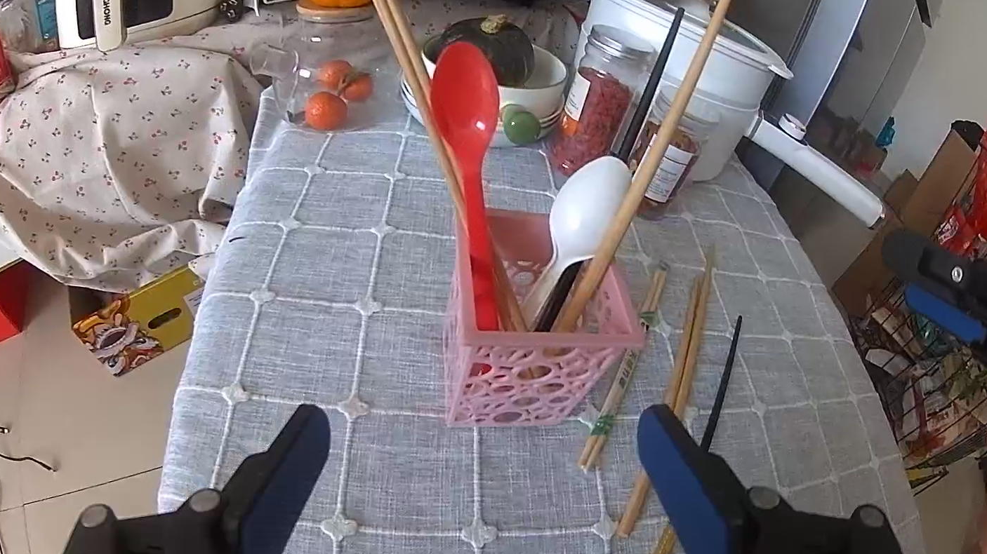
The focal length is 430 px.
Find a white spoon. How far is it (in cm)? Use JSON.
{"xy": [584, 207], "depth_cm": 18.7}
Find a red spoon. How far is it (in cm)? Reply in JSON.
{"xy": [463, 90], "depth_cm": 15.3}
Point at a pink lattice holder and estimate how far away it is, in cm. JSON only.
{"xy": [502, 378], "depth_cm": 19.3}
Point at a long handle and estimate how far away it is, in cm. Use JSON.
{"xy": [596, 270], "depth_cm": 19.4}
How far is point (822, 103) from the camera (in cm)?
42.2
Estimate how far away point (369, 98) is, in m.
0.43
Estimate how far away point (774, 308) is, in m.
0.34
